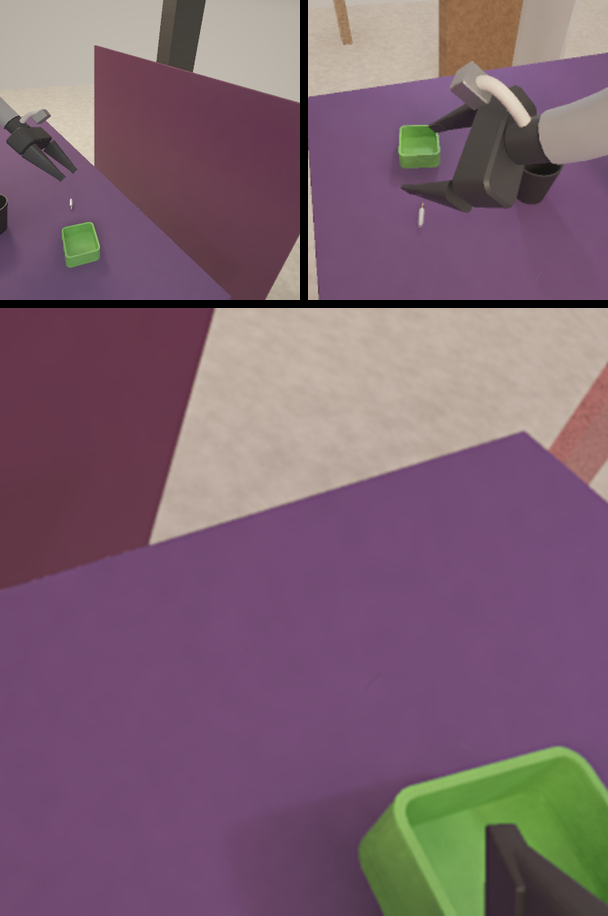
the point at (264, 364) depth from viewpoint ... 222.1 centimeters
the tray located at (547, 820) depth from viewpoint ... 34.4 centimeters
the point at (529, 822) depth from viewpoint ... 34.0 centimeters
the point at (70, 817) depth from viewpoint ... 27.8 centimeters
the point at (269, 388) depth from viewpoint ... 215.0 centimeters
the point at (404, 859) depth from viewpoint ... 27.9 centimeters
